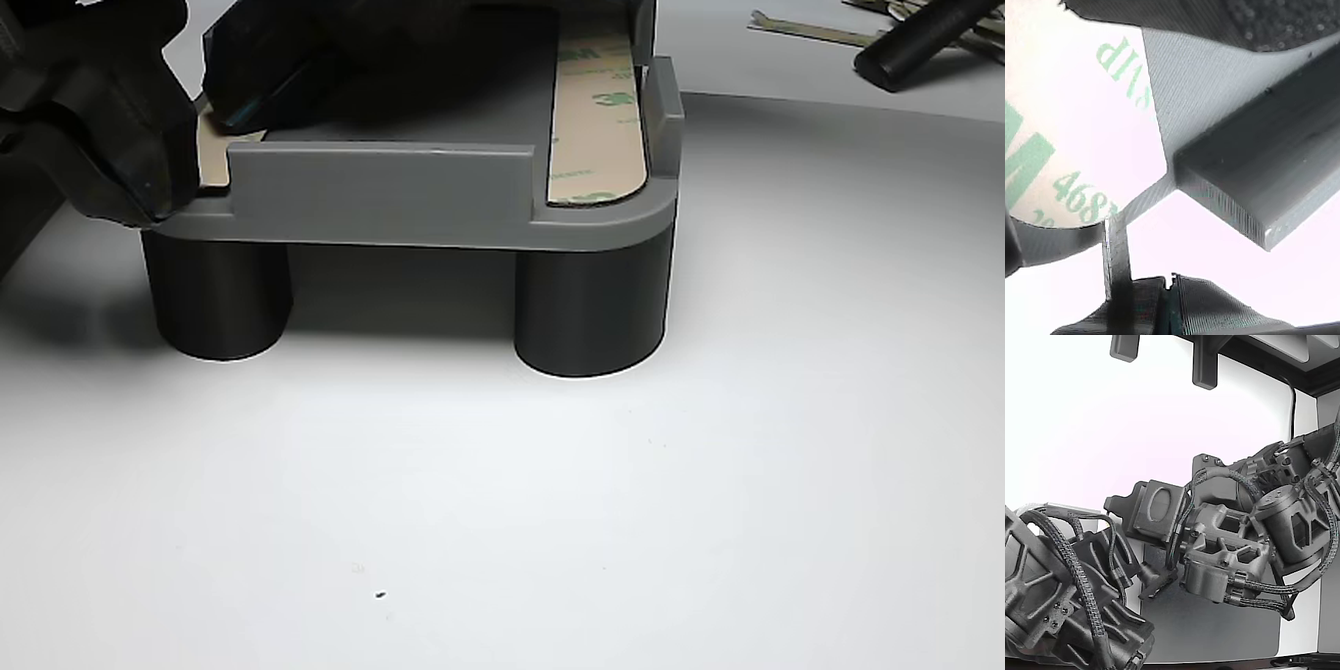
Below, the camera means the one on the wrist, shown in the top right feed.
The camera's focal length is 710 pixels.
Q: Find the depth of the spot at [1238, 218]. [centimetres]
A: I'd estimate 12 centimetres.
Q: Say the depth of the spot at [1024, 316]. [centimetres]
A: The spot at [1024, 316] sits about 20 centimetres away.
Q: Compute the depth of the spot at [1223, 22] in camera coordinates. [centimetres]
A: Its depth is about 6 centimetres.
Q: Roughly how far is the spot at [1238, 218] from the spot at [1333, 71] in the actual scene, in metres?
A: Approximately 0.04 metres.
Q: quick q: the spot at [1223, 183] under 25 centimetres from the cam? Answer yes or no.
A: Yes.
